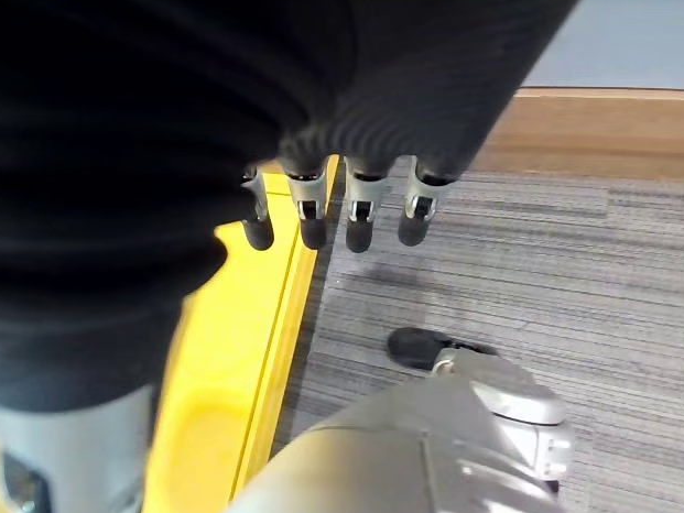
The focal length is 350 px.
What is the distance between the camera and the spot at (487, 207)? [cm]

roughly 62.1 cm

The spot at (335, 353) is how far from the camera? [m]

roughly 0.611 m

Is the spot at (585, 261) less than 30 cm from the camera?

nope

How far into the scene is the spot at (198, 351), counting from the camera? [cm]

roughly 42.5 cm

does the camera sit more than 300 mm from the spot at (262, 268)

yep

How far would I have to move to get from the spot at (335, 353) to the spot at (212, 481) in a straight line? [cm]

roughly 28.3 cm

